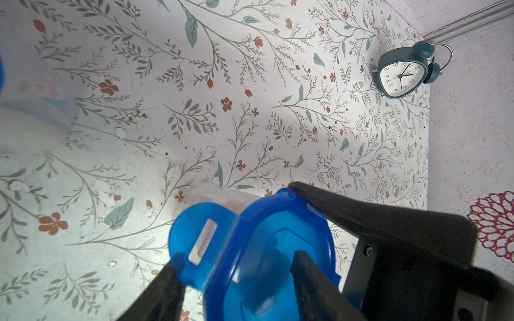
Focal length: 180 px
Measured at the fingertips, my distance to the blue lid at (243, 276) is 0.8 centimetres.
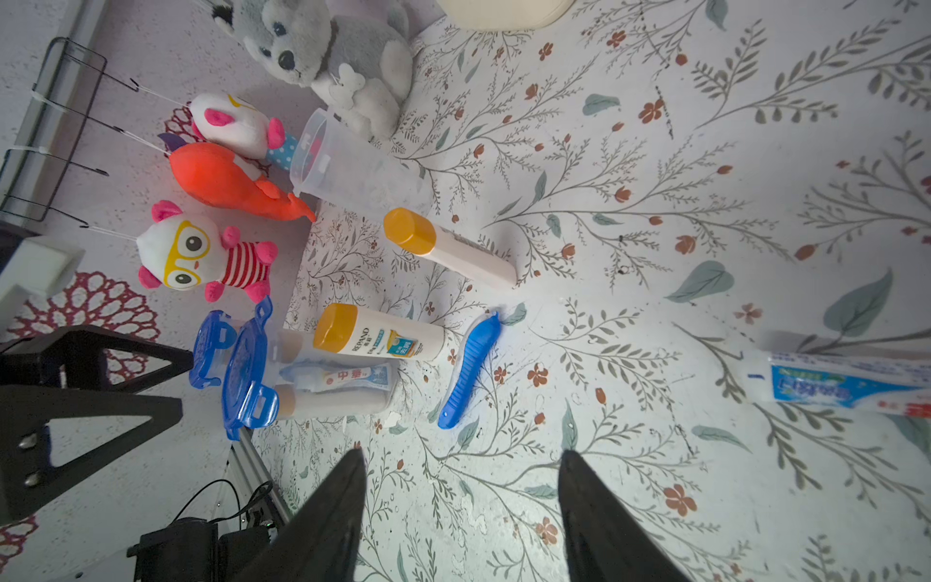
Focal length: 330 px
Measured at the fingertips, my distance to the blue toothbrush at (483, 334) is 18.6 centimetres.
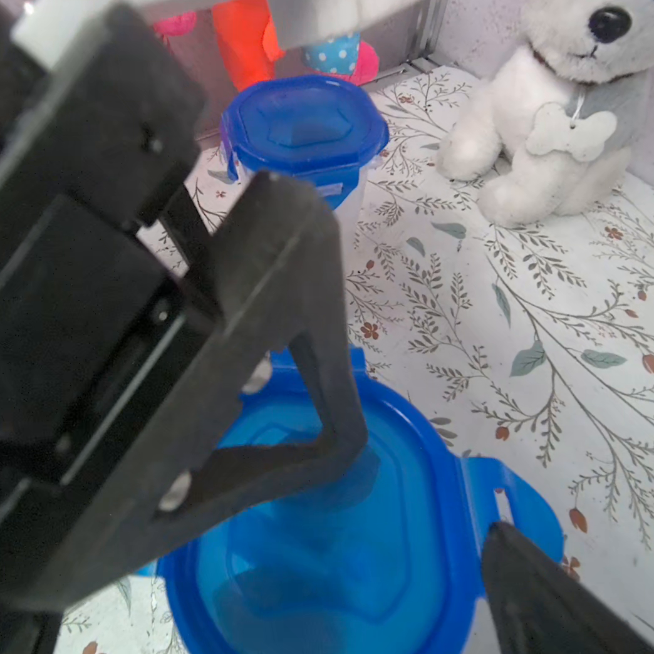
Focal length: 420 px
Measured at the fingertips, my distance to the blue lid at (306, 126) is 18.7 centimetres.
